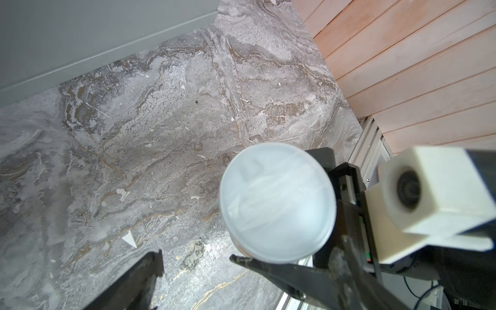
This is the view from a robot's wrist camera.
Where's the lid seen at column 278, row 200 relative to you, gripper frame, all three ways (millimeters)?
=> right by 23, up by 18, forward by 25
